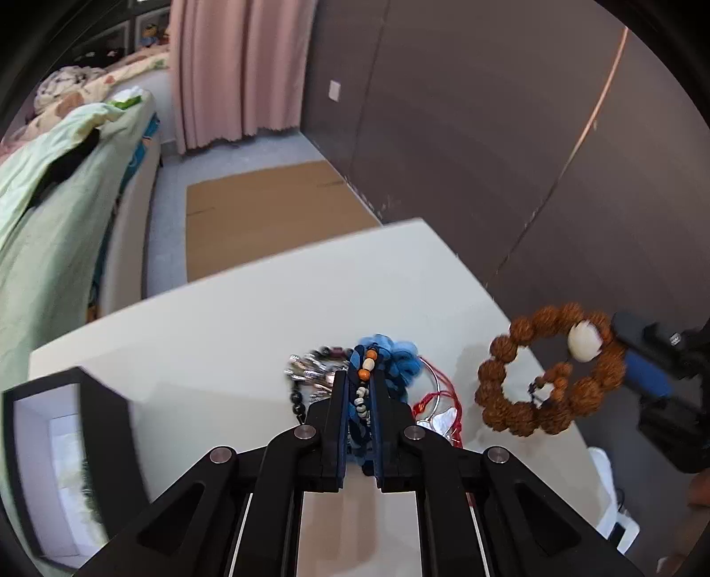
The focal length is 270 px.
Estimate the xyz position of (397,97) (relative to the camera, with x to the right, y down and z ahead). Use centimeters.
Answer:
(12.6, -65.6, 65.5)

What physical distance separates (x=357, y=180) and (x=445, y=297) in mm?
958

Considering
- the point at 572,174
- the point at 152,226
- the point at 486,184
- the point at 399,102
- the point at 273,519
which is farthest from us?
the point at 152,226

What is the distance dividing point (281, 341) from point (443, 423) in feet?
0.40

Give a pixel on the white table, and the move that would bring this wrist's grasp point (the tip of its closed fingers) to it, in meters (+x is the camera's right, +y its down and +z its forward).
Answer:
(213, 328), offset (-0.102, -0.021, 0.044)

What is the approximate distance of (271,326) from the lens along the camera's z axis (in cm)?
18.4

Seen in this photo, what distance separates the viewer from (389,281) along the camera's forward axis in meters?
0.22

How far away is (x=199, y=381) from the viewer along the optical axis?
0.500 feet

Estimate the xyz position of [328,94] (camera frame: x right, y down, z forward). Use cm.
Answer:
(-13.5, -100.2, 98.2)

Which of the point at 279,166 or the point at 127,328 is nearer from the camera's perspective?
the point at 127,328

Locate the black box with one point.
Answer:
(106,426)

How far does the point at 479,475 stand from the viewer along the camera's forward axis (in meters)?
0.06

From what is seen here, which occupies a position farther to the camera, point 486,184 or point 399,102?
point 399,102

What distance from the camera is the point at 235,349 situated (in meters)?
0.17

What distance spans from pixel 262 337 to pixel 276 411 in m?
0.05

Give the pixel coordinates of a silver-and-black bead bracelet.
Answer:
(310, 373)

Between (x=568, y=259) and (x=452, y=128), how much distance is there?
42.3 centimetres

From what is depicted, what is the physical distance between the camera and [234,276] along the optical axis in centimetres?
20.1

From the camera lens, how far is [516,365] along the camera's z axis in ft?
0.64

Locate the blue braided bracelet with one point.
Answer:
[391, 355]

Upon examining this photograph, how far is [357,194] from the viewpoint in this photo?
41.81 inches

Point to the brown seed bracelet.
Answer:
[550,373]
